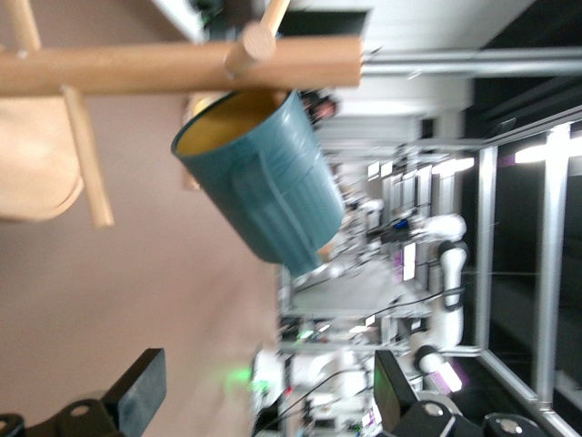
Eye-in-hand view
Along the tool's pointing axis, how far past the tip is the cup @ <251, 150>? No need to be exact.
around 3 centimetres

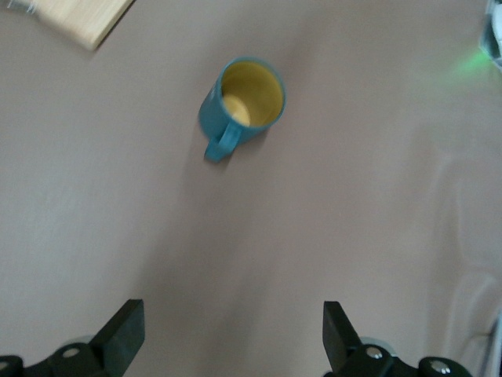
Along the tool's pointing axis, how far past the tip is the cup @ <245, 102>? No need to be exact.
around 25 centimetres

